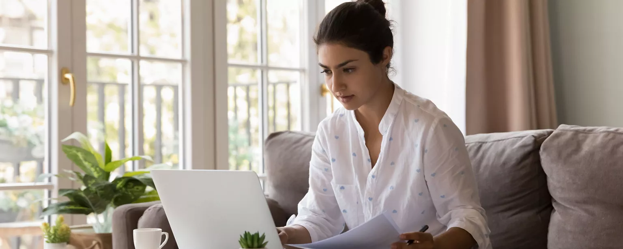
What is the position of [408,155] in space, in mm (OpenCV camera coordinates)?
(236, 75, 1472)

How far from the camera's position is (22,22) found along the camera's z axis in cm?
226

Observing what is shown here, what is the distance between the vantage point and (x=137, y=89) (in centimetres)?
251

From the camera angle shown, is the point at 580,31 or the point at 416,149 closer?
the point at 416,149

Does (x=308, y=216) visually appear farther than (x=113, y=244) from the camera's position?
No

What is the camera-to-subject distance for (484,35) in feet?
8.64

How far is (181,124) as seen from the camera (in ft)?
8.68

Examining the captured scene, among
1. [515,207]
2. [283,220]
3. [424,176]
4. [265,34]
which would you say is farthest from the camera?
[265,34]

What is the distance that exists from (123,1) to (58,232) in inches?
47.5

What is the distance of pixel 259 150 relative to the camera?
2.91 meters

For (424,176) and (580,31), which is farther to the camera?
(580,31)

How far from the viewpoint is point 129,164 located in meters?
2.54

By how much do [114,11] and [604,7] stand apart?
1971 mm

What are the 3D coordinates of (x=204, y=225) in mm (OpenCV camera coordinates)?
(-205, 192, 1148)

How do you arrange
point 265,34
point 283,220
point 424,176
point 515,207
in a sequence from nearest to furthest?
point 424,176 → point 515,207 → point 283,220 → point 265,34

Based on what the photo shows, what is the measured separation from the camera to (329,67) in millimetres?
1465

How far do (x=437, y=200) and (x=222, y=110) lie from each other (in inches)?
58.5

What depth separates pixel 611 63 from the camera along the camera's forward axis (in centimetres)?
235

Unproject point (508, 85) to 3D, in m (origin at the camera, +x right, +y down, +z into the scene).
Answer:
(0.84, -0.17, 2.57)

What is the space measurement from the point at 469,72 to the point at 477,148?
0.86m

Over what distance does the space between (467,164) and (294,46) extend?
1.78 m

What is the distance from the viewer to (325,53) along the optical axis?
1.47 meters

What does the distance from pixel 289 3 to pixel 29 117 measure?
1345mm
